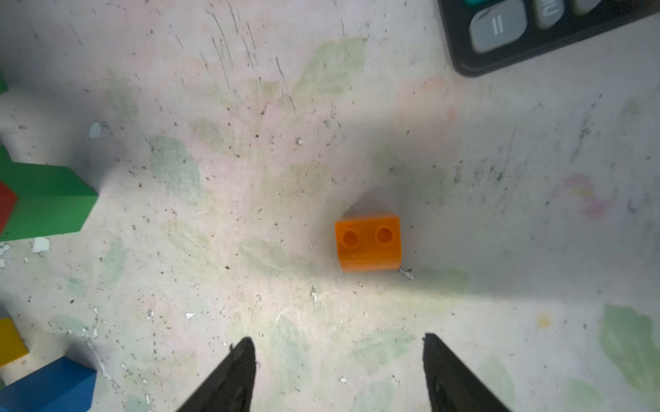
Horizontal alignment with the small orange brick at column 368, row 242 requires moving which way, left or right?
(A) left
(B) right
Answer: B
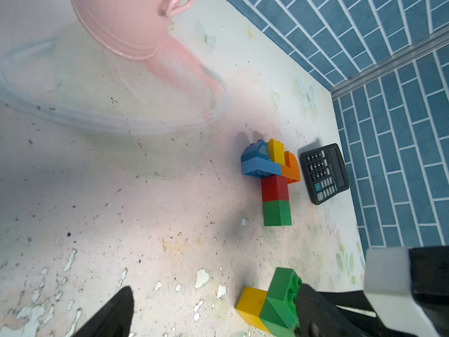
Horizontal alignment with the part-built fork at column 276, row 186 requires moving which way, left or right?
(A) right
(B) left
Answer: A
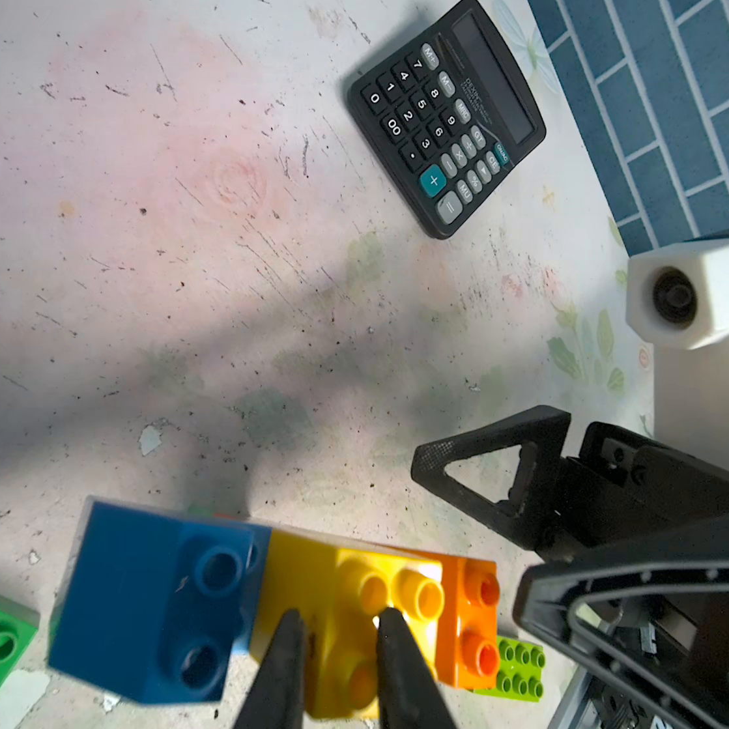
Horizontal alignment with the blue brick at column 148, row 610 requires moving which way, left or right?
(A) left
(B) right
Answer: A
